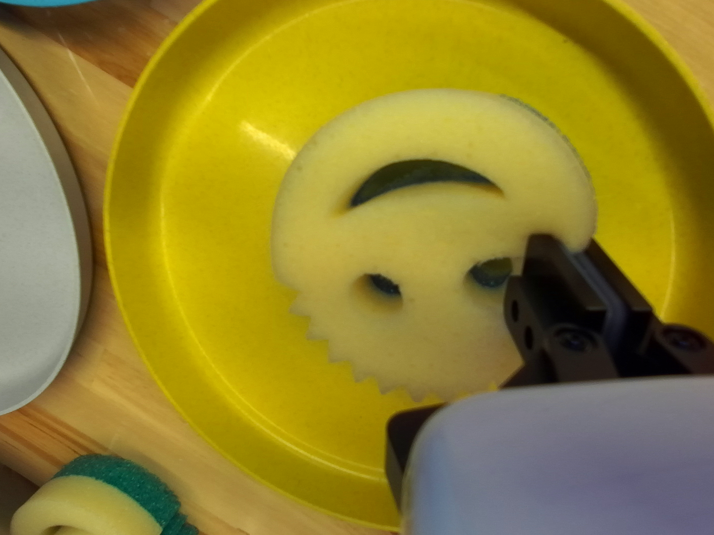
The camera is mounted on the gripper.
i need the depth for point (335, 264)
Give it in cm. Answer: Point (335, 264) sits about 16.6 centimetres away.
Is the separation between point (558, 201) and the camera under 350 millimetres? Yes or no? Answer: Yes.
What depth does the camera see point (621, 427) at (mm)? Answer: Approximately 72 millimetres.
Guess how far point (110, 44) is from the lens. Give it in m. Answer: I'd say 0.228 metres.
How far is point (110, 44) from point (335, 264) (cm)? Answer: 15.2 centimetres
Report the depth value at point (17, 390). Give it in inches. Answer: It's about 11.8 inches away.
